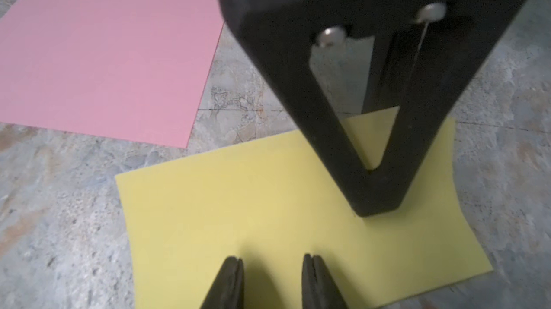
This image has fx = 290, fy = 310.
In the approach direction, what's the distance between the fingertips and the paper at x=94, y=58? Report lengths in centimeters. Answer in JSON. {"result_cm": 8.2}
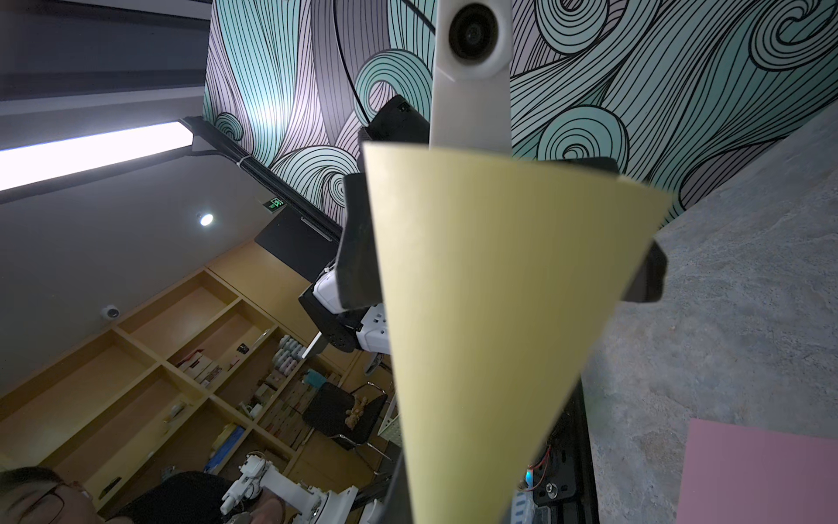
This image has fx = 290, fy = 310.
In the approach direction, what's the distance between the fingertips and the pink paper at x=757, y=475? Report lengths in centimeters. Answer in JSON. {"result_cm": 7.7}
